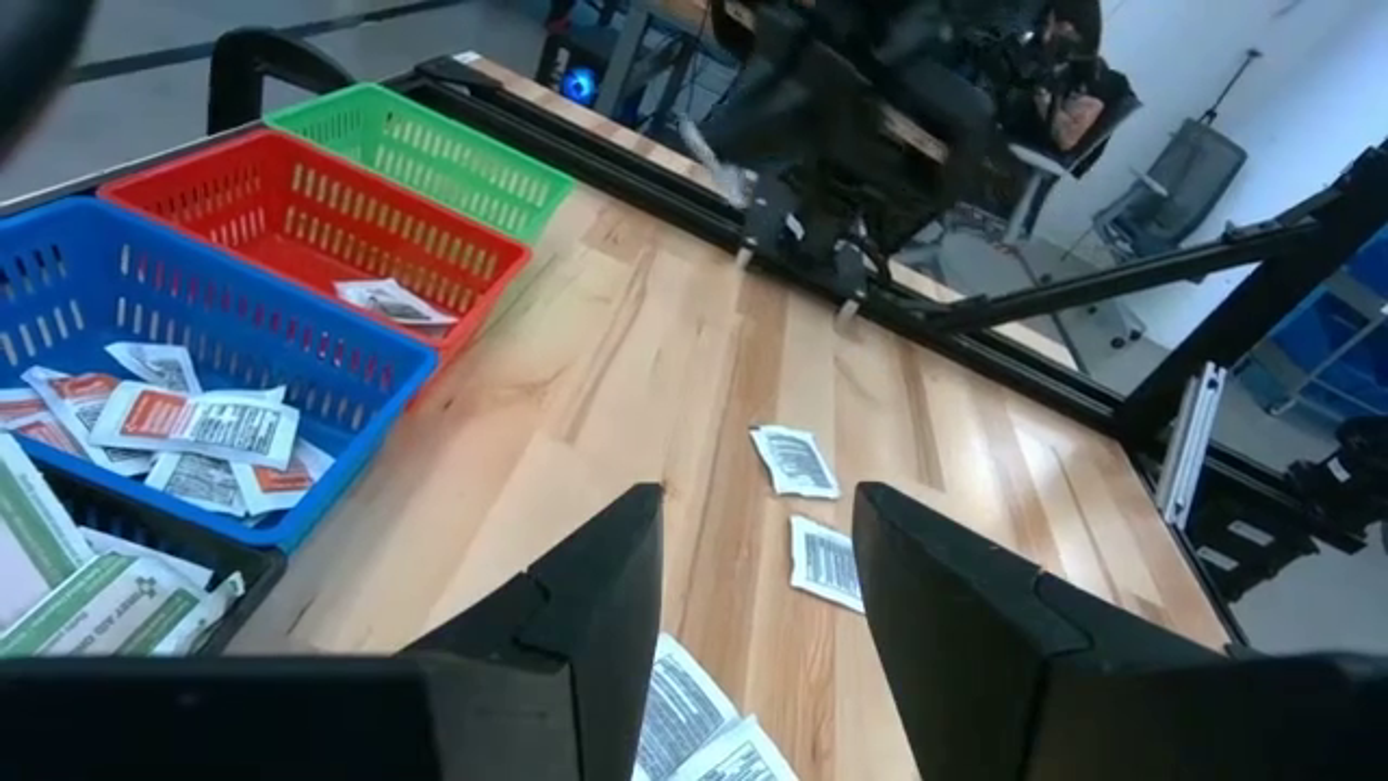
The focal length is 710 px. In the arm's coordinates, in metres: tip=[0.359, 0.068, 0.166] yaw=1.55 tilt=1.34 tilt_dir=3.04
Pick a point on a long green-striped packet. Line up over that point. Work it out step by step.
Long green-striped packet: pixel (126, 608)
Where the gripper would land: below the picture
Offset right in the picture ≈ -0.128 m
Offset up in the picture ≈ 0.041 m
Picture right, in the arm's axes = (cos(yaw), sin(yaw)) = (cos(1.55), sin(1.55)) = (0.021, 1.000)
Picture up, in the arm's axes = (-sin(yaw), cos(yaw)) = (-1.000, 0.021)
Move = offset right × picture right + offset up × picture up = -0.128 × (0.021, 1.000) + 0.041 × (-1.000, 0.021) = (-0.044, -0.127) m
New position = tip + move = (0.359, 0.068) + (-0.044, -0.127) = (0.315, -0.059) m
Distance to move = √((-0.044)² + (-0.127)²) = 0.134 m
Lined up before moving (within 0.02 m)? 0.134 ≥ 0.02, so no
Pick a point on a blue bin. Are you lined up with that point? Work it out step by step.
Blue bin: pixel (109, 280)
Where the gripper would land: below the picture
Offset right in the picture ≈ -0.222 m
Offset up in the picture ≈ 0.180 m
Picture right, in the arm's axes = (cos(yaw), sin(yaw)) = (cos(1.55), sin(1.55)) = (0.021, 1.000)
Picture up, in the arm's axes = (-sin(yaw), cos(yaw)) = (-1.000, 0.021)
Move = offset right × picture right + offset up × picture up = -0.222 × (0.021, 1.000) + 0.180 × (-1.000, 0.021) = (-0.185, -0.218) m
New position = tip + move = (0.359, 0.068) + (-0.185, -0.218) = (0.174, -0.150) m
Distance to move = √((-0.185)² + (-0.218)²) = 0.286 m
Lined up (within 0.02 m)? 0.286 ≥ 0.02, so no
